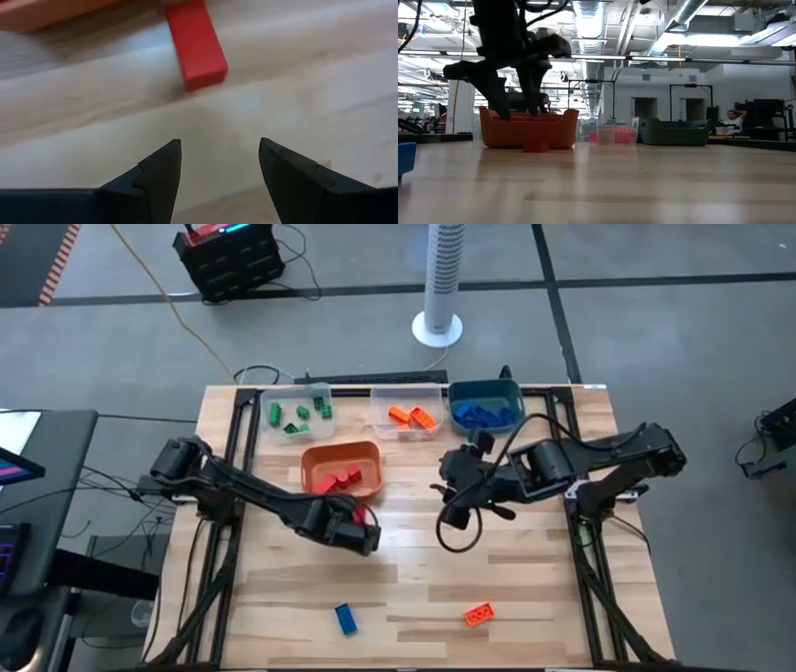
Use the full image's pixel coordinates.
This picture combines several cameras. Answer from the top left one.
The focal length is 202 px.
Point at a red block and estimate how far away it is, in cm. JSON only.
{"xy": [196, 43], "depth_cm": 13.8}
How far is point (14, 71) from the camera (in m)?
0.135
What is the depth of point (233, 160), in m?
0.173
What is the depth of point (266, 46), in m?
0.164
